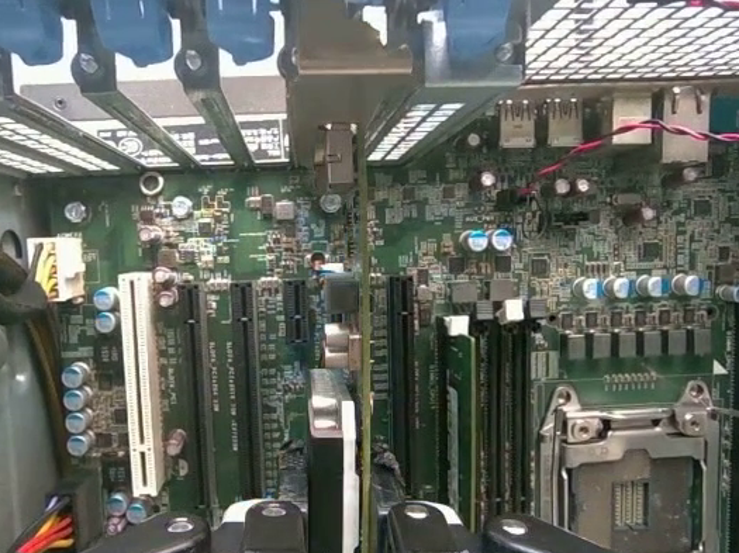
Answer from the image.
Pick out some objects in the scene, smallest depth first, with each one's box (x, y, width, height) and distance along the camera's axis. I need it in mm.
- white PCI slot: [118, 273, 47, 224]; 209 mm
- blue capacitor: [93, 287, 27, 24]; 211 mm
- black expansion slot: [283, 280, 27, 65]; 211 mm
- blue capacitor: [488, 228, 26, 24]; 212 mm
- black expansion slot: [387, 276, 30, 219]; 212 mm
- blue capacitor: [62, 386, 31, 25]; 214 mm
- blue capacitor: [61, 362, 30, 26]; 214 mm
- black expansion slot: [231, 281, 32, 217]; 217 mm
- black expansion slot: [180, 284, 40, 228]; 219 mm
- blue capacitor: [125, 498, 28, 27]; 219 mm

